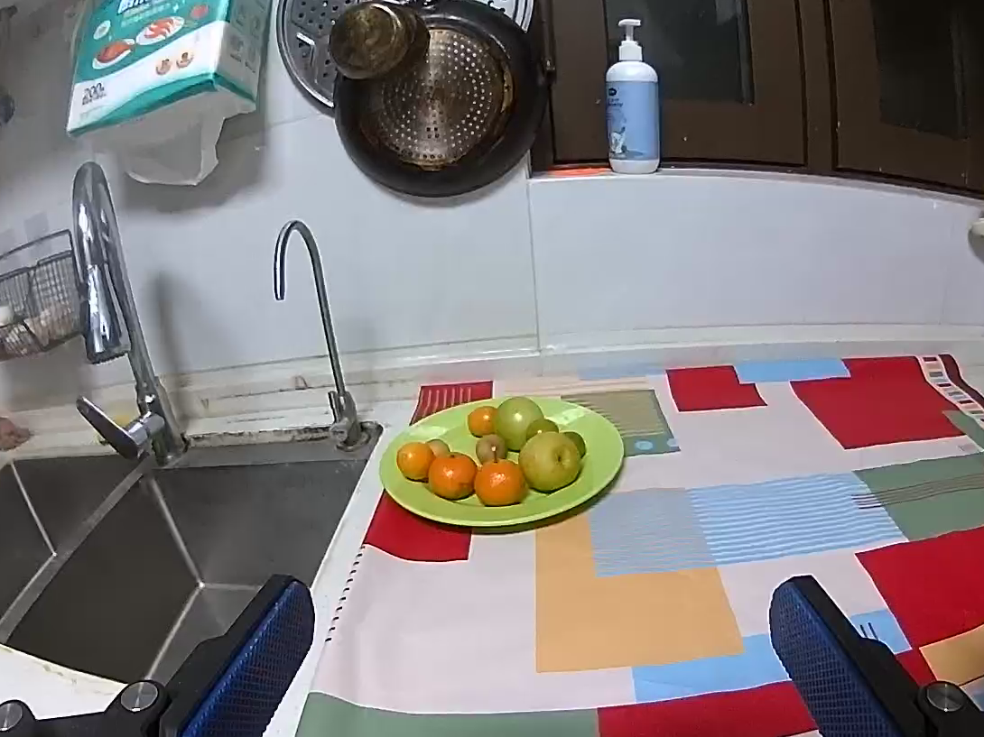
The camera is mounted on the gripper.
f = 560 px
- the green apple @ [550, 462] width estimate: 48mm
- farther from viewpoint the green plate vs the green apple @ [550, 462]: The green plate
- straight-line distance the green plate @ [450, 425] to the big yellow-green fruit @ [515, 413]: 87mm
